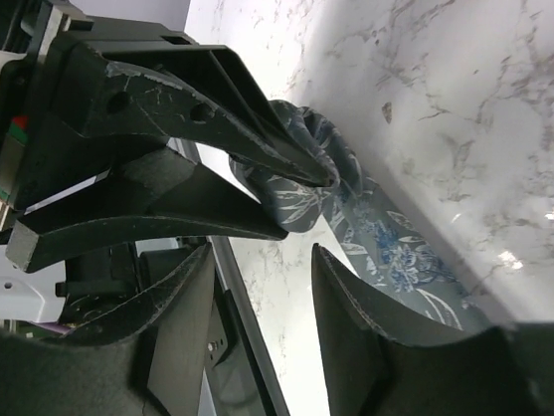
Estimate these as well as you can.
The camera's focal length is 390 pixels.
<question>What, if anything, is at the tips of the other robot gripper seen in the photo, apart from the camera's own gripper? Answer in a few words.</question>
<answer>A bunched patterned cloth</answer>
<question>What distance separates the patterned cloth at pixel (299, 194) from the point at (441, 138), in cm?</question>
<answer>6.8 centimeters</answer>
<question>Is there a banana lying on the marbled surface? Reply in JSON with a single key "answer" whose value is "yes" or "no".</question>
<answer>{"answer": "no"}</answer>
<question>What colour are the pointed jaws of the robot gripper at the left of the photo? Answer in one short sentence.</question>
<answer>The pointed jaws are black.</answer>
